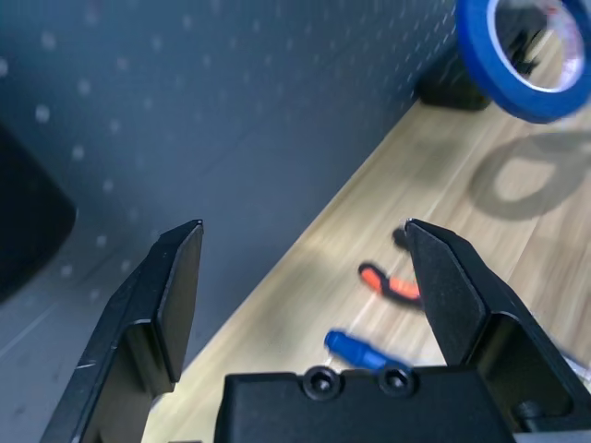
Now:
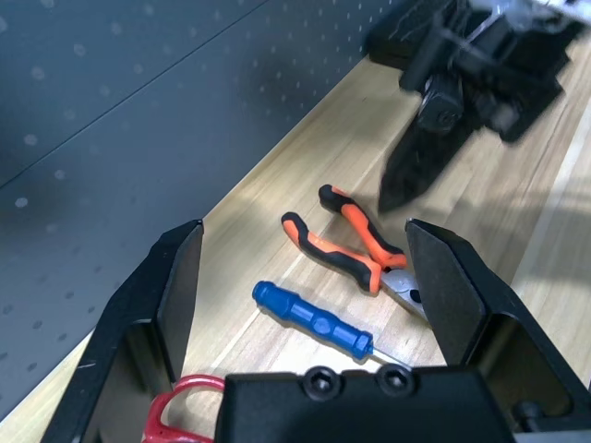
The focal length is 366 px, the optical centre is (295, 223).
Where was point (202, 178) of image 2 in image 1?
[271, 231]
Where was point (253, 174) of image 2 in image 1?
[317, 224]
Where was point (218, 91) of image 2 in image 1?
[283, 153]
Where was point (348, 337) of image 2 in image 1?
hidden
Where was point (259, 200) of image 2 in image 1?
[324, 249]
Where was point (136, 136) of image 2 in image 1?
[215, 200]
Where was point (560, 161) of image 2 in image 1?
out of view
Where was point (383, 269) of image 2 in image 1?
hidden
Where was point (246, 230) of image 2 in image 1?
[313, 278]
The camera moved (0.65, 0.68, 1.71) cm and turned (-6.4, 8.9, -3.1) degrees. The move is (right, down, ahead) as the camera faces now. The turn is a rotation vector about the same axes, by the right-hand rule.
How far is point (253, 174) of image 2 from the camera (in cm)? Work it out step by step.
In image 1: (317, 224)
Lens distortion: small
Without the rotation = (317, 224) rotated by (6.4, -8.9, 3.1) degrees = (261, 182)
Shift in x = 261 - 253 = 8 px, too small to triangulate
Depth by eye ≈ 39.0 cm
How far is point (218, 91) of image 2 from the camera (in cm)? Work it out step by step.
In image 1: (283, 153)
Lens distortion: small
Without the rotation = (283, 153) rotated by (6.4, -8.9, 3.1) degrees = (229, 106)
Shift in y = 106 - 91 = 15 px
Pixels from centre = 106 - 223 = -117 px
Depth = (focal length · move down - pixels from centre · move ahead) / shift = (366 · 0.68 - (-117) · 1.71) / 15 = (248.88 - (-200.07)) / 15 = 448.95 / 15 = 29.9 cm
